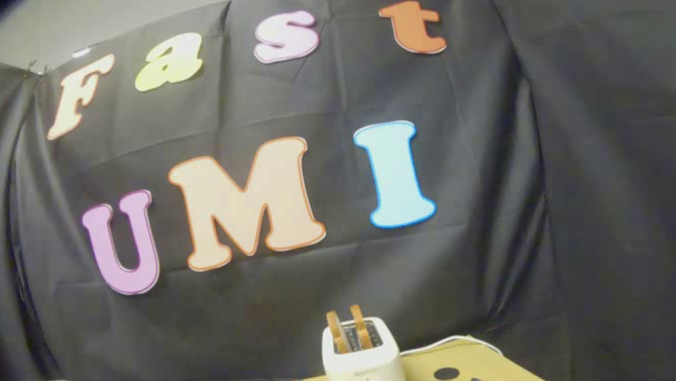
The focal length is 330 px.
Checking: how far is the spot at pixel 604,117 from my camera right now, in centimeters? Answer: 62 centimeters.
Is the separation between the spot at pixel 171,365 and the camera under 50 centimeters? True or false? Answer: False.
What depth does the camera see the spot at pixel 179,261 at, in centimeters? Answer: 75 centimeters.
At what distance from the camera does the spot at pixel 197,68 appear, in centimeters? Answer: 86 centimeters.
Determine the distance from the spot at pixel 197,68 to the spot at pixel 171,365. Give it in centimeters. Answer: 96 centimeters.
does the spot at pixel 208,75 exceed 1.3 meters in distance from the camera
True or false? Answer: False.
